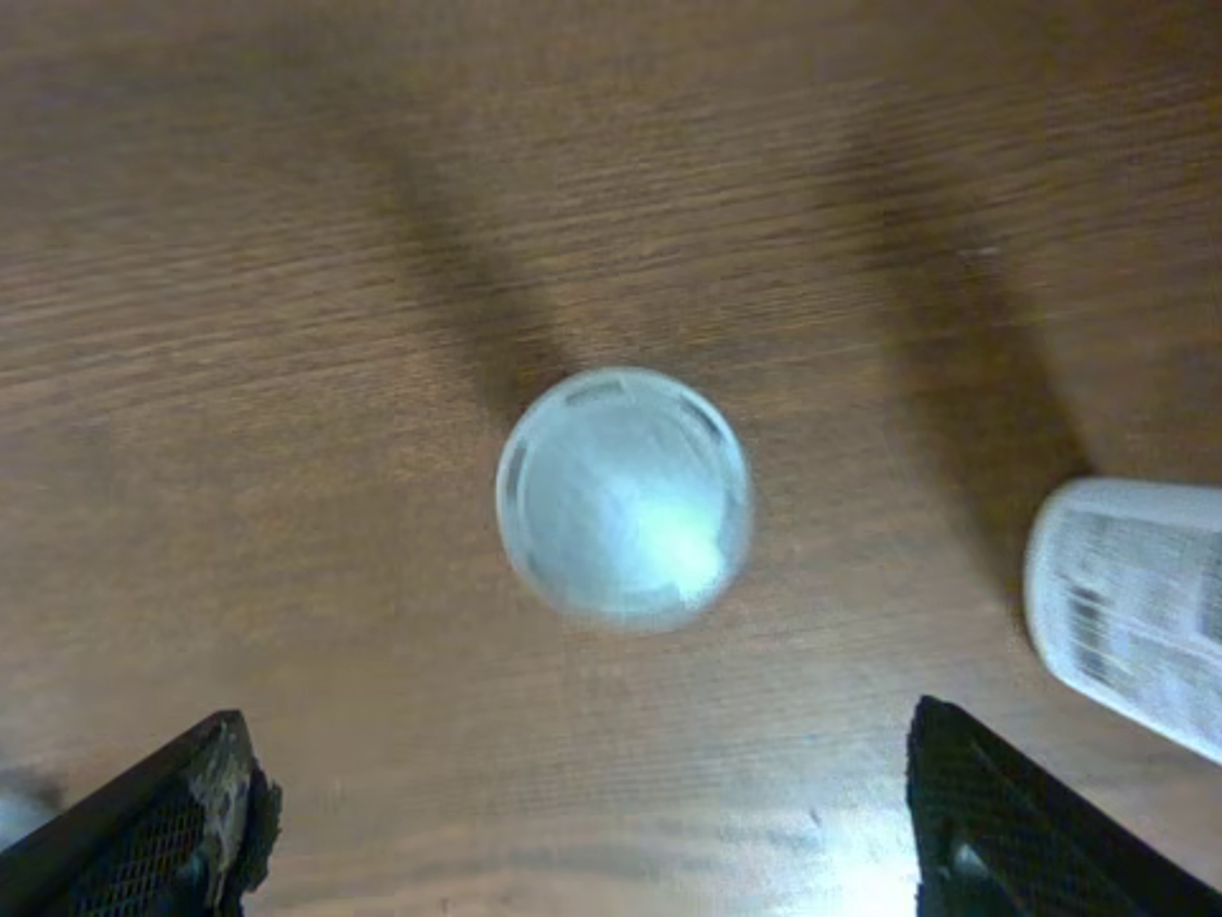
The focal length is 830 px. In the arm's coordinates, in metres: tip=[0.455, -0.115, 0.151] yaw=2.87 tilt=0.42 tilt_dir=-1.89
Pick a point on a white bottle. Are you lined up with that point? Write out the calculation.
White bottle: pixel (1200, 587)
Spot straight below the gripper: (541, 569)
Offset right in the picture: about 0.144 m
Offset up in the picture: about 0.007 m, ignoring height (the point only appears below the landing spot because of the viewpoint)
Picture right, in the arm's axes = (cos(yaw), sin(yaw)) = (cos(2.87), sin(2.87)) = (-0.963, 0.268)
Picture up, in the arm's axes = (-sin(yaw), cos(yaw)) = (-0.268, -0.963)
Move = offset right * picture right + offset up * picture up = 0.144 * (-0.963, 0.268) + 0.007 * (-0.268, -0.963) = (-0.141, 0.032) m
Goal = tip + move = (0.455, -0.115) + (-0.141, 0.032) = (0.314, -0.083) m
Length of the move = sqrt((-0.141)^2 + 0.032^2) = 0.145 m
Lined up (within 0.02 m)? 0.145 >= 0.02, so no
